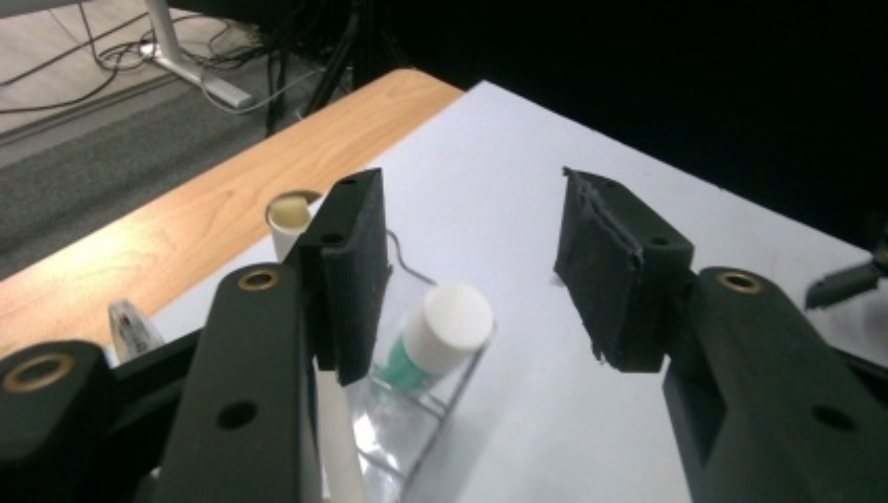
Judging from the image, the white cap near (449,330) is about 4 cm long.
